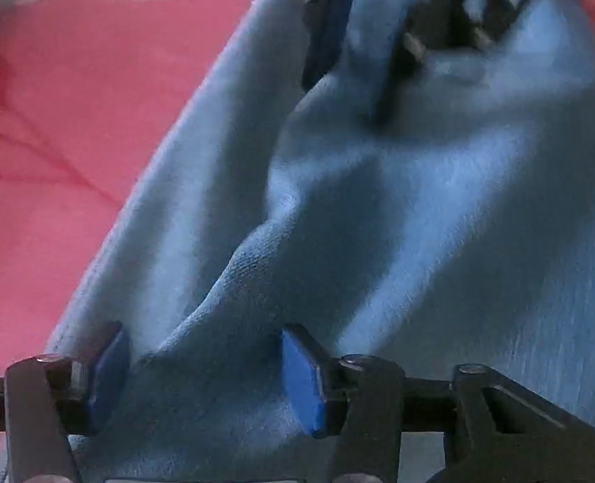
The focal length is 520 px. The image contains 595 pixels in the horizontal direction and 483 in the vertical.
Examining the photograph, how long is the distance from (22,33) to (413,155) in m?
0.214

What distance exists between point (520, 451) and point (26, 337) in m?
0.165

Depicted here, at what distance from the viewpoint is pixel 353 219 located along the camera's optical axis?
0.178 meters

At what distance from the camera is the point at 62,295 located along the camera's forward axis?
0.586 feet

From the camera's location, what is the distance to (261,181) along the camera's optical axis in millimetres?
177

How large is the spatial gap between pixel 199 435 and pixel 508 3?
0.569 feet

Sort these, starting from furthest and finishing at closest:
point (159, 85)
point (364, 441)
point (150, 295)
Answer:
1. point (159, 85)
2. point (150, 295)
3. point (364, 441)

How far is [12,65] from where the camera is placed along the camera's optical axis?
0.232 m

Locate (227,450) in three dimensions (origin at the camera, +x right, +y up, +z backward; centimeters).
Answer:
(-1.8, -6.0, -14.1)

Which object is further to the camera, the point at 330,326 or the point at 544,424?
the point at 330,326

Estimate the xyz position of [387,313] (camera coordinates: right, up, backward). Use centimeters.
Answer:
(2.9, -2.3, -16.4)

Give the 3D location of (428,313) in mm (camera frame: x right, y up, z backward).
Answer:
(42, -23, -165)

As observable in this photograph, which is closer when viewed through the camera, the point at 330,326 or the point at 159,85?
the point at 330,326

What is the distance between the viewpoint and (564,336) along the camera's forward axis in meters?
0.163

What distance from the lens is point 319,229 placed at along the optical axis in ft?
0.558

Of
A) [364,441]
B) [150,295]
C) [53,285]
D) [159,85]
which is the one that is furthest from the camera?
[159,85]

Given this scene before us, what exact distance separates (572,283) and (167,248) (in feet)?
0.462

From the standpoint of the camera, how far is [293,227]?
165 millimetres

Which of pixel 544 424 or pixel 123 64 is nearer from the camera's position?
pixel 544 424

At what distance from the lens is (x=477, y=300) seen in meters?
0.168

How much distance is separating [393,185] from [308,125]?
3.8 cm

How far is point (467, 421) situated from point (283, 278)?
89 millimetres

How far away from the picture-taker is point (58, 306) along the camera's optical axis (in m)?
0.176
